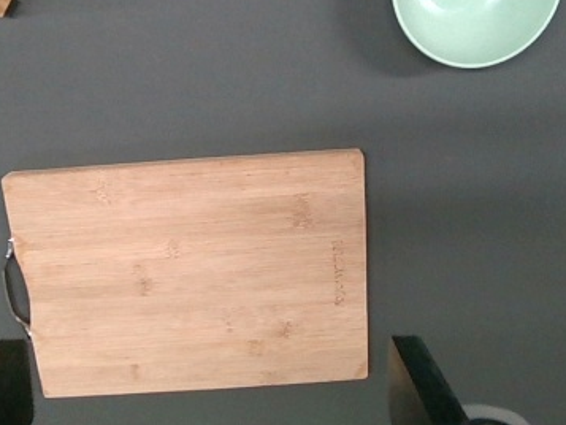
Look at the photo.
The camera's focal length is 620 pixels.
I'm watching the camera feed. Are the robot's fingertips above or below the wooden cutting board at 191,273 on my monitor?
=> below
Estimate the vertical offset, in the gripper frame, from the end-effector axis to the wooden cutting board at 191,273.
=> down: 9.6 cm
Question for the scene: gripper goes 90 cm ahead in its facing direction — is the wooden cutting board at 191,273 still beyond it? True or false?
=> false
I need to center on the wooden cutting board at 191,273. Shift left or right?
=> left
